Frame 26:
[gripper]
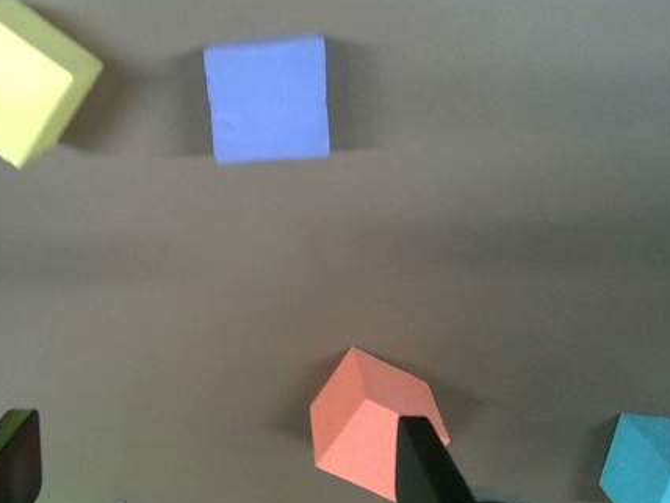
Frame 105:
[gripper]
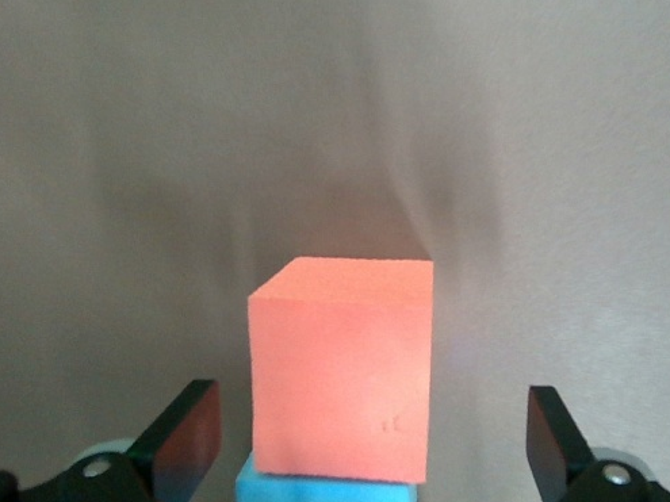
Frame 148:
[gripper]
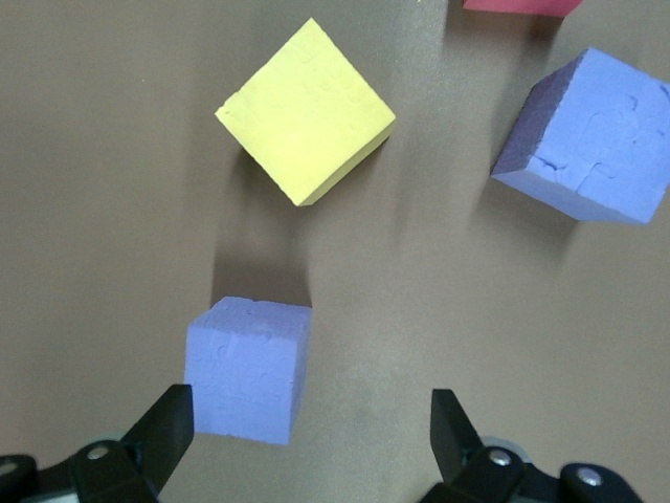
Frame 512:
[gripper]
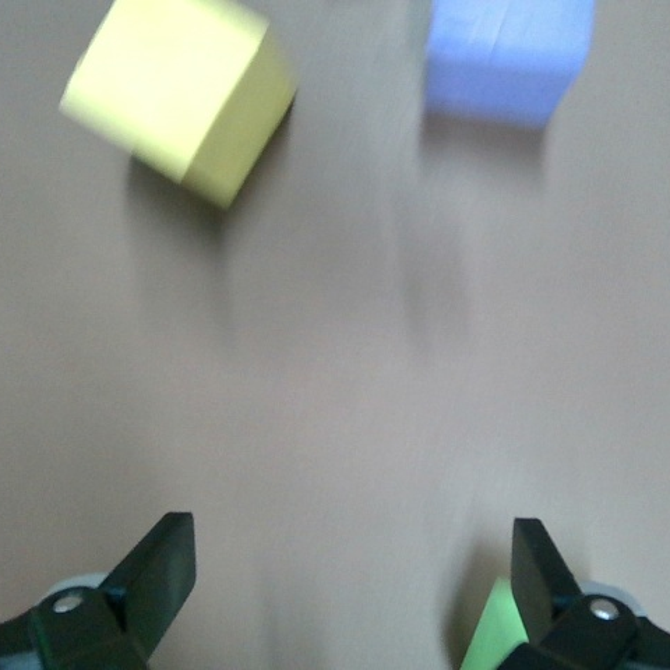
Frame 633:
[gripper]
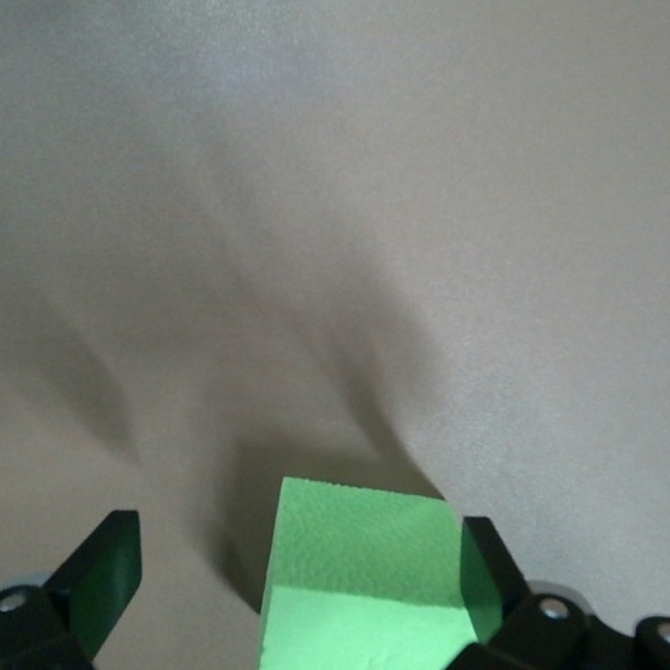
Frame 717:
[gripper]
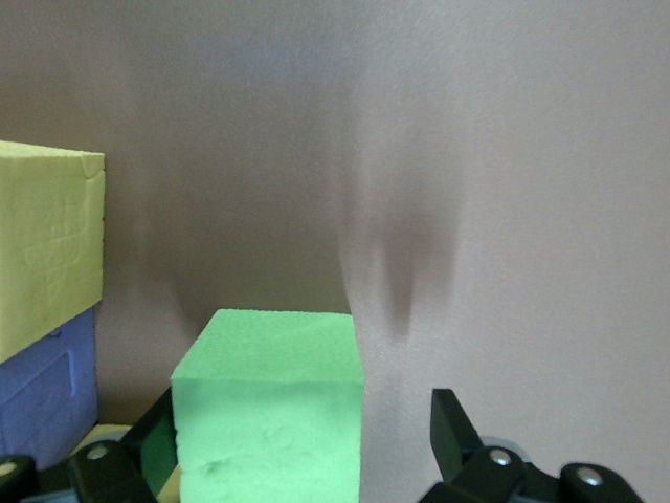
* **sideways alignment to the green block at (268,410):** left: 1.1 cm
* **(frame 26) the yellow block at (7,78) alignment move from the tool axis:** left: 11.6 cm; up: 11.9 cm
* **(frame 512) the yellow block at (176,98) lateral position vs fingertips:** left: 7.4 cm
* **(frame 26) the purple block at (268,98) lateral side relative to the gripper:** right
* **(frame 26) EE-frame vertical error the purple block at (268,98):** up: 10.9 cm
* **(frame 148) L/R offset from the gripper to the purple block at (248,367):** left: 3.6 cm
